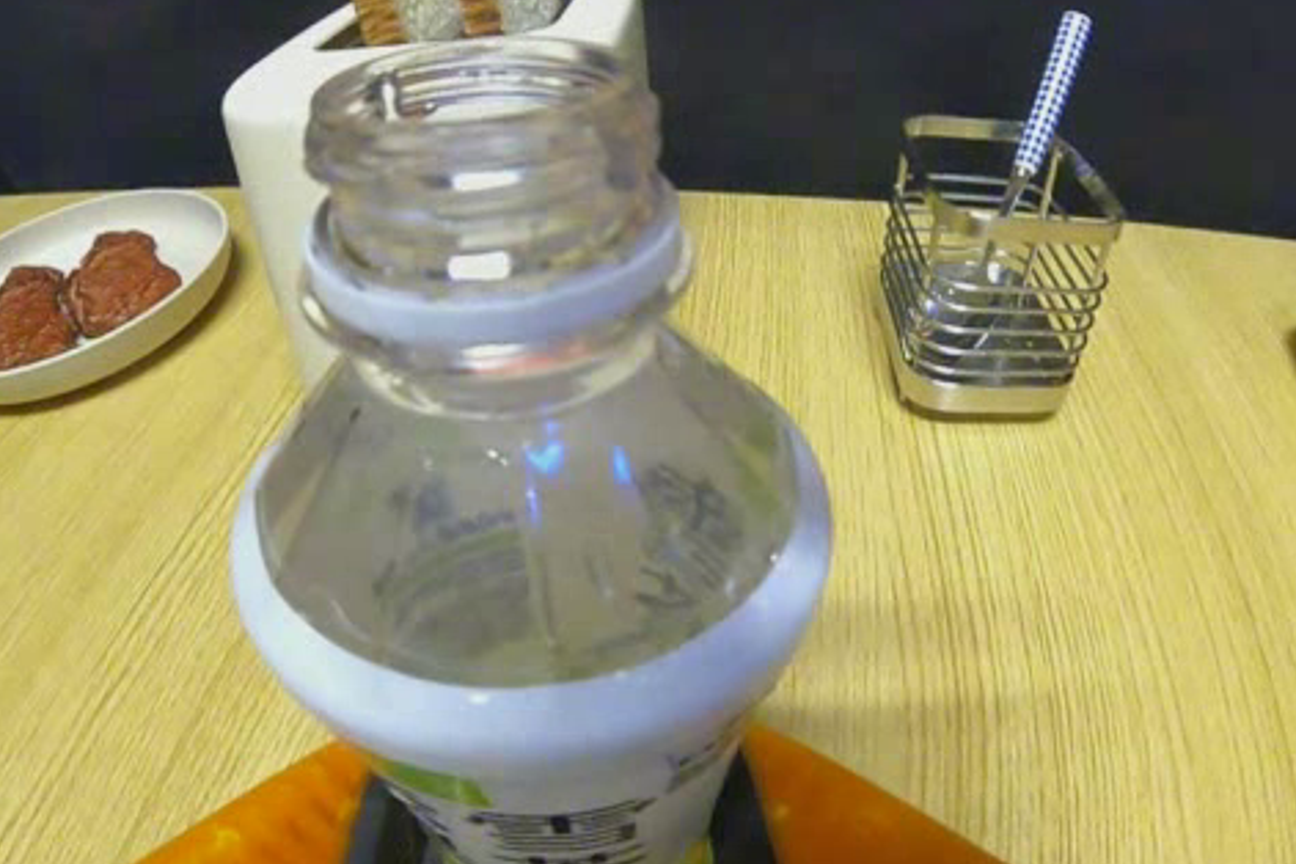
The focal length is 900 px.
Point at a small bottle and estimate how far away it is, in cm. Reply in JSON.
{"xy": [529, 537], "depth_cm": 7.5}
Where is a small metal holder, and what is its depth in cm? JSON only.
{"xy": [994, 276], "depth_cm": 30.1}
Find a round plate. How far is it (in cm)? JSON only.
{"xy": [185, 221], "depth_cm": 48.2}
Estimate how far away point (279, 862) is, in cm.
9.7
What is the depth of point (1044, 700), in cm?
22.2
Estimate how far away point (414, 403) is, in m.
0.075
